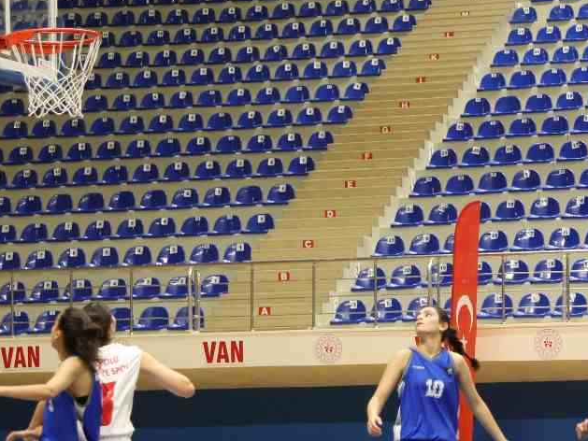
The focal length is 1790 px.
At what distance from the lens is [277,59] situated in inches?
1176

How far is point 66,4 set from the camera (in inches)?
1278

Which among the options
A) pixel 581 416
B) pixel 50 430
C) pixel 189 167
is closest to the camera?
pixel 50 430

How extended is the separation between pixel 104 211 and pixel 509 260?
7284mm

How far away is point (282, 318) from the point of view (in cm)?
2364

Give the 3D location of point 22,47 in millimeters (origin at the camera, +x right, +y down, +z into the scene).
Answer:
(-2838, -1823, 19090)

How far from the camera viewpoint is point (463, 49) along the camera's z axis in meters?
29.2

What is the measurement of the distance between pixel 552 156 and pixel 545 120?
2.68 ft

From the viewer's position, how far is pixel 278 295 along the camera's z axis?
23.8 m

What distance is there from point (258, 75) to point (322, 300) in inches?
260

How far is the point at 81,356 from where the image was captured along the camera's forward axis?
383 inches

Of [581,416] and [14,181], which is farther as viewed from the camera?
[14,181]

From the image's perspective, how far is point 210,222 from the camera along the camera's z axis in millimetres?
26627

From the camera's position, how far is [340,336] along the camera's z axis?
2270cm

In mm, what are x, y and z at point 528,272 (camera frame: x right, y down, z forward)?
(2983, 661, 22671)

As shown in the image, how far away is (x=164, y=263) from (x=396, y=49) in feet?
20.3

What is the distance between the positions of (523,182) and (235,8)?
8.15 meters

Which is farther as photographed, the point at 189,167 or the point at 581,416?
the point at 189,167

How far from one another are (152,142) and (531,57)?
6.14 metres

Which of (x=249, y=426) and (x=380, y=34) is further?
(x=380, y=34)

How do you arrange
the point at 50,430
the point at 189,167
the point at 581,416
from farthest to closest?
the point at 189,167, the point at 581,416, the point at 50,430

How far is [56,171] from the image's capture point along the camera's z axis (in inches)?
1117

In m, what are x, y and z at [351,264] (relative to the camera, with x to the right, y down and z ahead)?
(0.78, 0.61, 24.66)
